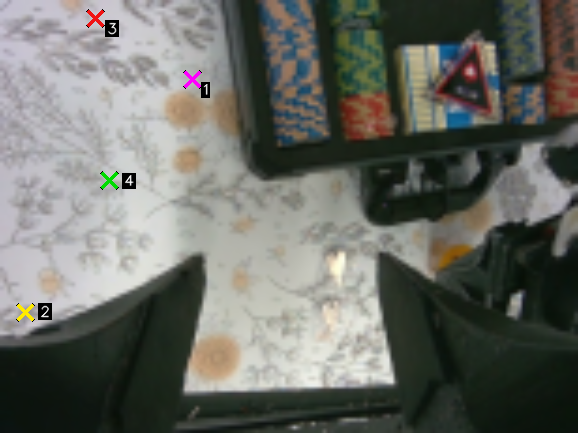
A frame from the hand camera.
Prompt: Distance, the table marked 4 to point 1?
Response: About 4.0 inches

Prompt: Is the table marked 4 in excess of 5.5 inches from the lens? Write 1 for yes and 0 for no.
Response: 1

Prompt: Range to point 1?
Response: About 10.9 inches

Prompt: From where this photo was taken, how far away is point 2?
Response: About 9.9 inches

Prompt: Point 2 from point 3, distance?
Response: About 8.6 inches

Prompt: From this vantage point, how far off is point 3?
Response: About 10.0 inches

